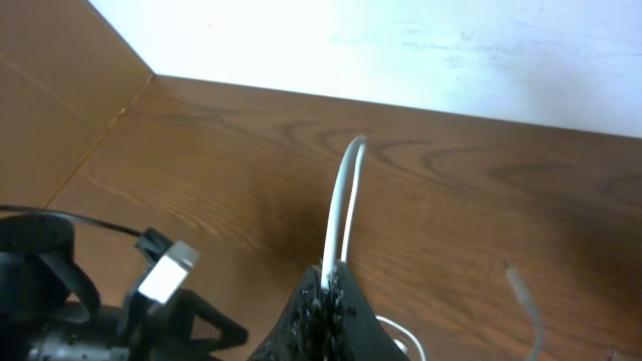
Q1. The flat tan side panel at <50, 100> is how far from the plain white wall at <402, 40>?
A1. 792 mm

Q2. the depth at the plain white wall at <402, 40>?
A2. 489 mm

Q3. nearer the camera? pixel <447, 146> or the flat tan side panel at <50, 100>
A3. pixel <447, 146>

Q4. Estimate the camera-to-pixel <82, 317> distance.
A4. 262 mm

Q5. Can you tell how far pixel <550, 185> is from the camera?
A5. 467 mm

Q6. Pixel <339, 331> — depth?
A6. 60 mm

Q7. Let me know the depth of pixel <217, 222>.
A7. 605 mm

